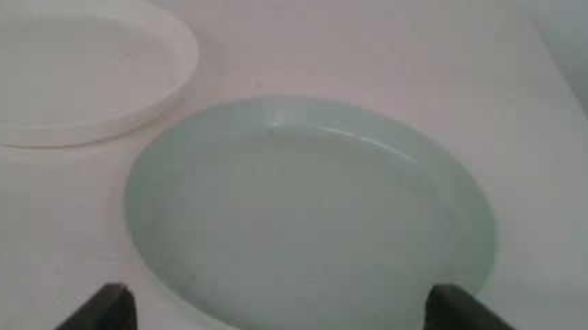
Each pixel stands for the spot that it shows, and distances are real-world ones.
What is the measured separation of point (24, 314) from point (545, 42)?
1.823 feet

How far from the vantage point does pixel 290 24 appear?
20.28 inches

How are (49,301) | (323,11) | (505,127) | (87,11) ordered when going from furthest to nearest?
(323,11)
(87,11)
(505,127)
(49,301)

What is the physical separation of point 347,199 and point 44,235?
16.0 centimetres

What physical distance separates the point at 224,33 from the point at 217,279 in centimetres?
25.4

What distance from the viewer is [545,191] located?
1.230 ft

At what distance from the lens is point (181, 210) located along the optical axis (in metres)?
0.323

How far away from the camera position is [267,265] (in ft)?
0.988

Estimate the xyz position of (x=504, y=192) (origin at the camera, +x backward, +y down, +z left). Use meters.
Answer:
(-0.371, 0.016, -0.120)

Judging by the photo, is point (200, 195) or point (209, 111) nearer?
point (200, 195)

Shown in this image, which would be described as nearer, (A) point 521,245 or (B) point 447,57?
(A) point 521,245

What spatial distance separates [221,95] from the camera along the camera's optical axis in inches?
16.45

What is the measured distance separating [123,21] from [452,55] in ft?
0.850

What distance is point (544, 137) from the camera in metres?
0.421

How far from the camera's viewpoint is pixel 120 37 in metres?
0.466

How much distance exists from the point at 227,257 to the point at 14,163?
0.445 feet

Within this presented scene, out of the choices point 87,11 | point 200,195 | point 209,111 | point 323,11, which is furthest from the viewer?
point 323,11

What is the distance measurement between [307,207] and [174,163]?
81 mm

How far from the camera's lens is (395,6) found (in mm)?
567

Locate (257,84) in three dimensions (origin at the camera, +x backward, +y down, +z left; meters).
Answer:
(-0.435, -0.056, 0.026)

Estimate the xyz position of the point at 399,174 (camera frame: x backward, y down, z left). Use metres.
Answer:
(-0.372, 0.006, -0.062)

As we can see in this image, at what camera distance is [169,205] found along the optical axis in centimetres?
32.6

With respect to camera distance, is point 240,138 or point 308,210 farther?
point 240,138
